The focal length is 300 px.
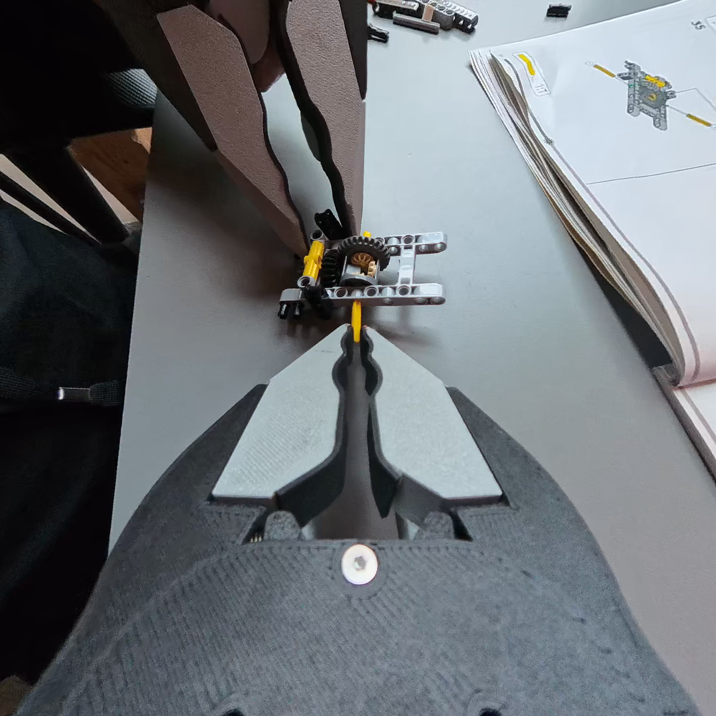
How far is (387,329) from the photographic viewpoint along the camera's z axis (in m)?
0.167

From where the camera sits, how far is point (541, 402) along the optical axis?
150 mm

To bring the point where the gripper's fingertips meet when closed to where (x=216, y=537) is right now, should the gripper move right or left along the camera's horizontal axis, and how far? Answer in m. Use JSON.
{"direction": "left", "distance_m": 0.026}

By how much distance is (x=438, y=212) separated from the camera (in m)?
0.188

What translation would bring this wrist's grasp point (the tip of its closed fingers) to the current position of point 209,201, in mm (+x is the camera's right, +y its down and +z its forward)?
(-99, -91, 48)

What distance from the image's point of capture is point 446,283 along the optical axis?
17.3 cm

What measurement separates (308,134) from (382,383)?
165mm

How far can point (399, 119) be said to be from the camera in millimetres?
213

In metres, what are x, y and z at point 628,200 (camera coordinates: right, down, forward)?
(0.152, -0.088, 0.169)

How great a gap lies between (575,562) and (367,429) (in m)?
0.101

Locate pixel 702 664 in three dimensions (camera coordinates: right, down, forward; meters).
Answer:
(0.134, 0.119, 0.117)

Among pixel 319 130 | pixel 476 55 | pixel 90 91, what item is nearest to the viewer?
pixel 319 130

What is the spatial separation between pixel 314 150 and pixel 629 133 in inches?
7.83

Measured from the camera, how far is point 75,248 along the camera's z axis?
8.80 inches

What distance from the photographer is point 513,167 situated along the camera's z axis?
0.638 feet

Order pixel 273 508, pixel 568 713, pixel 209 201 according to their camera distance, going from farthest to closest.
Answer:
pixel 209 201, pixel 273 508, pixel 568 713

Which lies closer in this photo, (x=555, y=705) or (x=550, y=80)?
(x=555, y=705)

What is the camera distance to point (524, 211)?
18.4 cm

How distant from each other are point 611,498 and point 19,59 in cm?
49.8

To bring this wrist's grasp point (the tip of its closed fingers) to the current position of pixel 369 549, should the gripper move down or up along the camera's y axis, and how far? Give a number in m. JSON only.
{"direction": "down", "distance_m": 0.047}

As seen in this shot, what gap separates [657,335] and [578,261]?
55mm

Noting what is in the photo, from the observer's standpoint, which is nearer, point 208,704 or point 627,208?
point 208,704

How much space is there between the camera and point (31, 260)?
0.181m

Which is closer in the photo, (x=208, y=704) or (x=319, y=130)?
(x=208, y=704)

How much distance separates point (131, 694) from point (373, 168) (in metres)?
0.239

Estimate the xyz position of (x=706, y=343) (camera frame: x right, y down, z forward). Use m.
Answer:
(0.158, -0.007, 0.136)

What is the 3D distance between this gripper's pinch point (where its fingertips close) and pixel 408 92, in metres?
0.196
